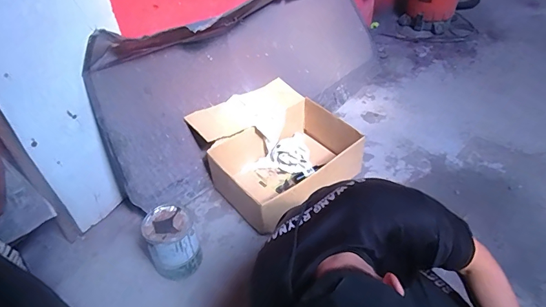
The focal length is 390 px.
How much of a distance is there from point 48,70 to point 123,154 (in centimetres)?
34.8

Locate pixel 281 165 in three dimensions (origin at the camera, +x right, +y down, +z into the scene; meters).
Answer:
(0.035, 0.048, 1.625)

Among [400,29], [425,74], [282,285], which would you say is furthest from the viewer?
[400,29]

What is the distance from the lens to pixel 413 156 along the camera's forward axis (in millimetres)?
1615

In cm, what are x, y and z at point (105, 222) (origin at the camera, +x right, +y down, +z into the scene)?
(-63.1, 25.8, 148.9)

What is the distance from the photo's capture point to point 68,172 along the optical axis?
128.4 centimetres

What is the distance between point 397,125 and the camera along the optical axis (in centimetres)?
177.0

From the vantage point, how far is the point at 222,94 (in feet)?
5.244

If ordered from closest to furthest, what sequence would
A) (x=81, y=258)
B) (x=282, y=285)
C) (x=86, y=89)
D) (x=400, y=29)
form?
(x=282, y=285), (x=86, y=89), (x=81, y=258), (x=400, y=29)

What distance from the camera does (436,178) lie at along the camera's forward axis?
1.534m

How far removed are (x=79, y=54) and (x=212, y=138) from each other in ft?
1.698

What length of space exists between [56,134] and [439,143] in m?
1.418

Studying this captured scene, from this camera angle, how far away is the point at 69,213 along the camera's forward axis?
132.8 centimetres

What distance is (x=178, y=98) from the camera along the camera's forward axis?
4.820 feet

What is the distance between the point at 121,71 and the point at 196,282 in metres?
0.742

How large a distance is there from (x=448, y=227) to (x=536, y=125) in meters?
1.183

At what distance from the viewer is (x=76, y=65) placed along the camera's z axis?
3.853 ft

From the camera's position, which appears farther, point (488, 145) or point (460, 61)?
point (460, 61)

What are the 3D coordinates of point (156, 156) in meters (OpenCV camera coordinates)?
(-0.420, 0.009, 1.425)

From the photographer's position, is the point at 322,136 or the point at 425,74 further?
the point at 425,74

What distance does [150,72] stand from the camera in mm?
1388

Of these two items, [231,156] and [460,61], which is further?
[460,61]

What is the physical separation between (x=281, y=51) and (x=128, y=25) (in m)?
0.674
